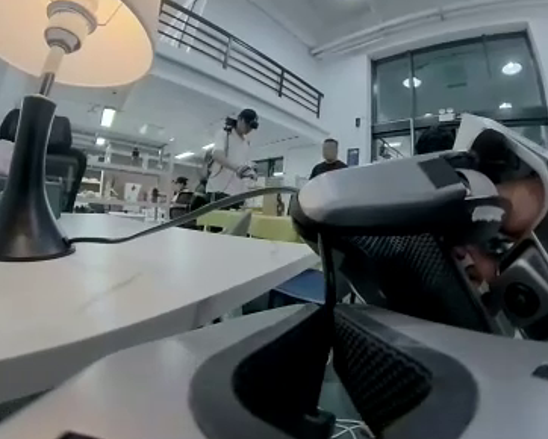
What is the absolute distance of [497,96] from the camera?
2493mm

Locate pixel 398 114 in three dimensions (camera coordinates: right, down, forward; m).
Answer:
(2.546, -2.195, 3.965)

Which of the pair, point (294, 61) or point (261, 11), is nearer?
point (261, 11)

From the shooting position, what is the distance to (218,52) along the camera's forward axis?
3.226 m

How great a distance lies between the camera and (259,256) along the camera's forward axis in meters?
0.237

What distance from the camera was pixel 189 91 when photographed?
3.002m

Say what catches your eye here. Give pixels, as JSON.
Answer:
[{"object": "lamp cord", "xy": [206, 208]}]

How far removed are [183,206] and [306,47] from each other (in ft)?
15.190

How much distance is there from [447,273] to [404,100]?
17.015 ft

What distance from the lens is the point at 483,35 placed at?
7.831 feet

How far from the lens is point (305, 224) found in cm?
10.0

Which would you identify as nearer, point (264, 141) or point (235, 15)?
point (235, 15)

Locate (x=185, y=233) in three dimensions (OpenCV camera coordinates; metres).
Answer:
(-0.154, 0.026, 0.402)

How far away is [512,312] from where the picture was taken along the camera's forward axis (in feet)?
0.241

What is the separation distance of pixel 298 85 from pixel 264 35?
1292 millimetres

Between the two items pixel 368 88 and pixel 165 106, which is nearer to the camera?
pixel 165 106

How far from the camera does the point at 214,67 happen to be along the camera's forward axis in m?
2.987

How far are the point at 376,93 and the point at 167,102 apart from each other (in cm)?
423.3
